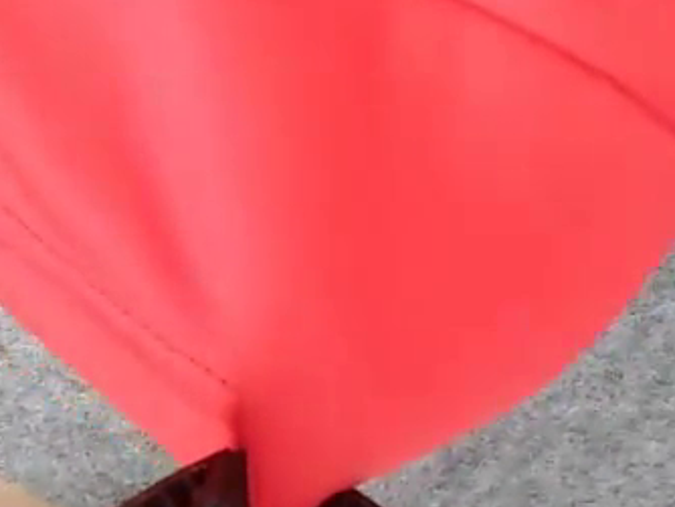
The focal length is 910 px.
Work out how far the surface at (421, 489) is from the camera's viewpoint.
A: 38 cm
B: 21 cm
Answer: B: 21 cm
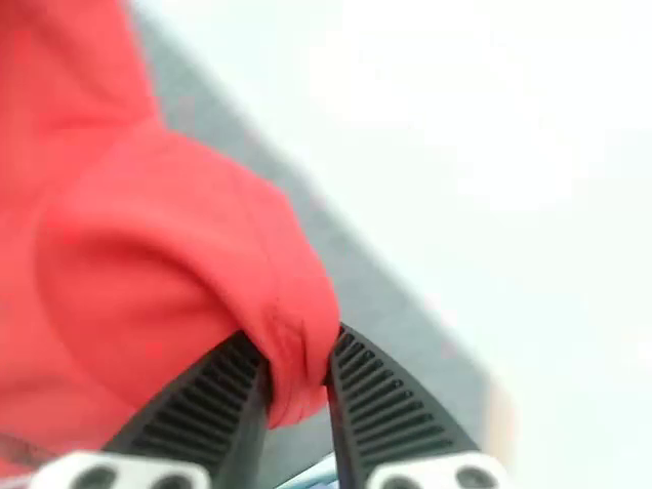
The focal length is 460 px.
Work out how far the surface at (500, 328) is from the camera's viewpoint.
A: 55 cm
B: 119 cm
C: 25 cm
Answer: A: 55 cm
